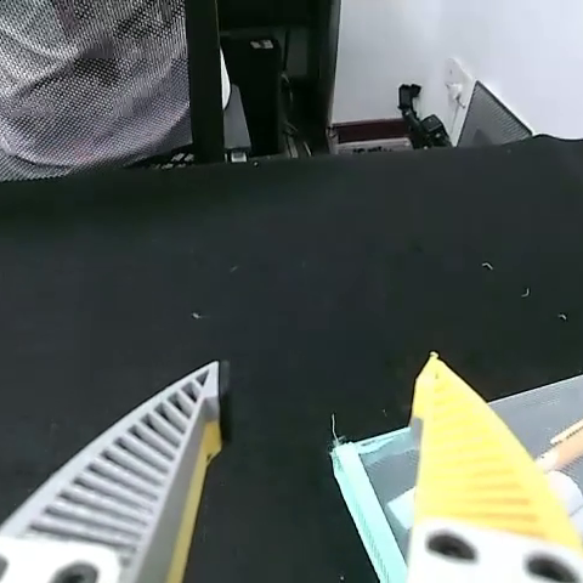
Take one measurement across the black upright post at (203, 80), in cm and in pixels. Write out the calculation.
True span ≈ 3.3 cm
Edge pixels: (189, 81), (220, 80)
Apparent span = √((220 - 189)² + (81 - 80)²) = 31 px
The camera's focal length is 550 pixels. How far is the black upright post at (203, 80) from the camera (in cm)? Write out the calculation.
Distance = focal length × true span / apparent span = 550 × 3.3 / 31 = 58.5 cm
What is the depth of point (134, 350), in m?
0.350
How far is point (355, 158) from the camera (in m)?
0.487
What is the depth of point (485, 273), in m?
0.390
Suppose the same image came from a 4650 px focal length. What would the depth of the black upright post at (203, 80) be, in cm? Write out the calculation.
Distance = focal length × true span / apparent span = 4650 × 3.3 / 31 = 495.0 cm
